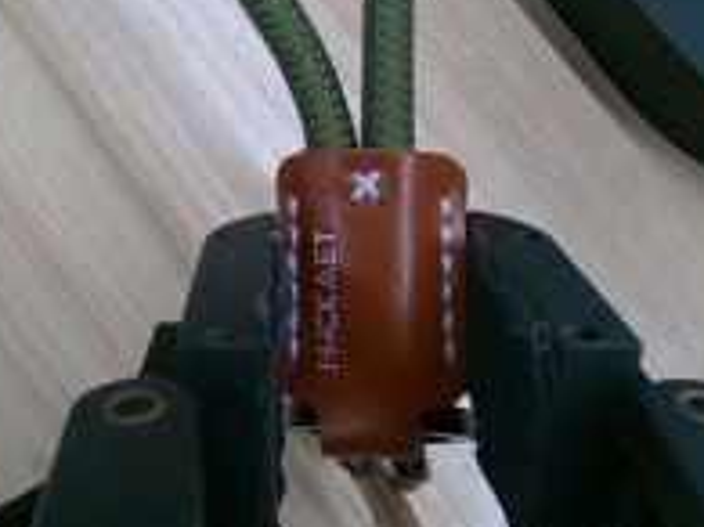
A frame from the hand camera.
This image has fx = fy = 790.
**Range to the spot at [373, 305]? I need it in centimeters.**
Close to 9.3 centimetres.

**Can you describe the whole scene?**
Two dark gripper jaws come in from the bottom of the view and close on either side of a brown leather piece with white stitching, a white X and pale lettering. Green braided cord runs up from the leather, and some metal parts show beneath it. The background is a pale wood-grain surface, with part of a dark, rounded object in the top right corner.

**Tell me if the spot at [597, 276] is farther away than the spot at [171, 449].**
Yes

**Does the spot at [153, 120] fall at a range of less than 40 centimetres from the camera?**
Yes

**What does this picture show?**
A dark gripper is holding a brown leather piece with white stitching, attached to a green braided cord, above a light wood surface.

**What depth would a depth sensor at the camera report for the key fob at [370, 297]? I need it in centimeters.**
Somewhere near 9.3 centimetres.

